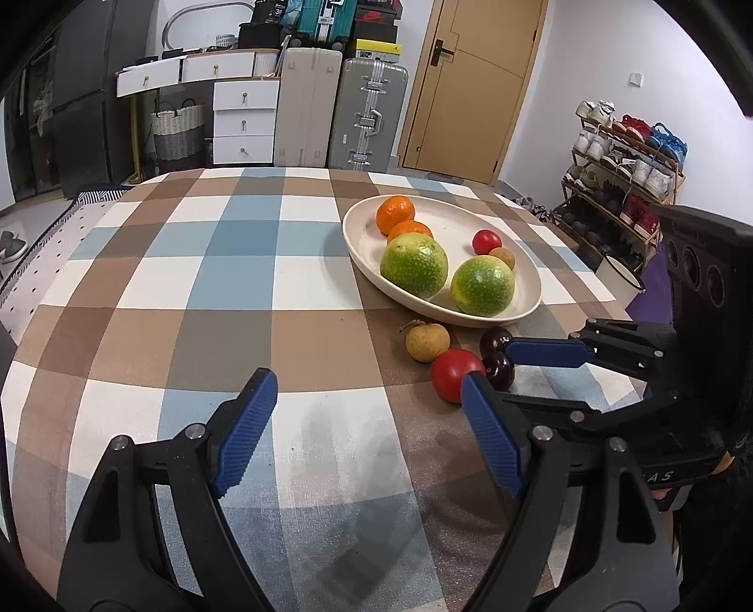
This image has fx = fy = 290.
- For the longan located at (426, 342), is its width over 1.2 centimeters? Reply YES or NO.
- YES.
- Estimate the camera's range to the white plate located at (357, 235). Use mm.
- I'd estimate 265 millimeters.
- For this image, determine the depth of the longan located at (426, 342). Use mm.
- About 169 millimeters.
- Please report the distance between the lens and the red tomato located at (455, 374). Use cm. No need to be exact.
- Roughly 15 centimeters.
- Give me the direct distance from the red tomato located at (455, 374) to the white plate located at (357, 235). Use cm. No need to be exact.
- Looks like 16 centimeters.
